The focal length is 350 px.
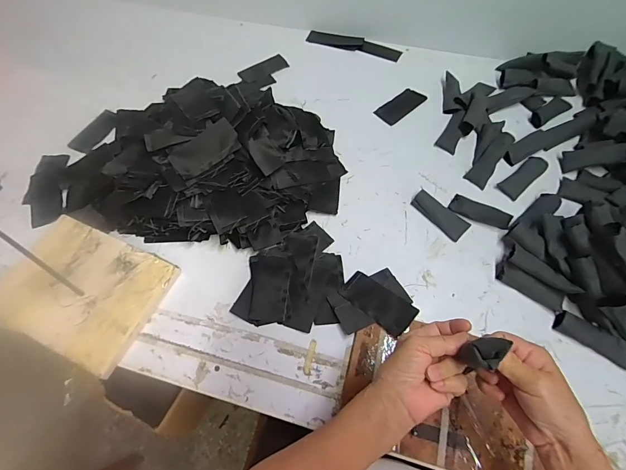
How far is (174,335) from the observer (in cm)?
53.8

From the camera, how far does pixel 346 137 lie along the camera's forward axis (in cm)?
72.6

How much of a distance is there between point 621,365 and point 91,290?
2.610 feet

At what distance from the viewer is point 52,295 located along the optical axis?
0.56 meters

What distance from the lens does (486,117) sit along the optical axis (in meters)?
0.70

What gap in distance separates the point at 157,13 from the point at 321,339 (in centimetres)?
103.9

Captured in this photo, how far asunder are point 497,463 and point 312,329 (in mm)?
290

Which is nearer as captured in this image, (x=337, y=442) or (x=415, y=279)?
(x=337, y=442)

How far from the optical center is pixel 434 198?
0.64 metres

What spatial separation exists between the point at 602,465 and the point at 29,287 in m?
0.77

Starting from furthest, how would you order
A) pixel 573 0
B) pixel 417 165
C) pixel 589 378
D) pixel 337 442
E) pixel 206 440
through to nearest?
pixel 206 440 → pixel 573 0 → pixel 417 165 → pixel 589 378 → pixel 337 442

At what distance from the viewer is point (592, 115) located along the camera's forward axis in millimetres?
661

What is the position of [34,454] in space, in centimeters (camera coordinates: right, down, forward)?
(-91.5, 71.9, 114.8)

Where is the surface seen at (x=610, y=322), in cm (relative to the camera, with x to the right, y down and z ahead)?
(41.2, 12.1, 48.4)

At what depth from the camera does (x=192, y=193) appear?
0.57 meters

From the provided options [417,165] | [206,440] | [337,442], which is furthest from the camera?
[206,440]

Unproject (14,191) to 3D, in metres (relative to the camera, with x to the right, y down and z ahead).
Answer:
(-0.573, -0.084, 0.671)

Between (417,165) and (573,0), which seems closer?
(417,165)

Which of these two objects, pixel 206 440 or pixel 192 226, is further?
pixel 206 440

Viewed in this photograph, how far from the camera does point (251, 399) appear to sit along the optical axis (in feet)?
1.62

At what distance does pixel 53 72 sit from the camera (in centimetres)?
89.9

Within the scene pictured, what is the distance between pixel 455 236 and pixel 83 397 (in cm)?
127.3

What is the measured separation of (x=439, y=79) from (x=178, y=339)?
751 millimetres
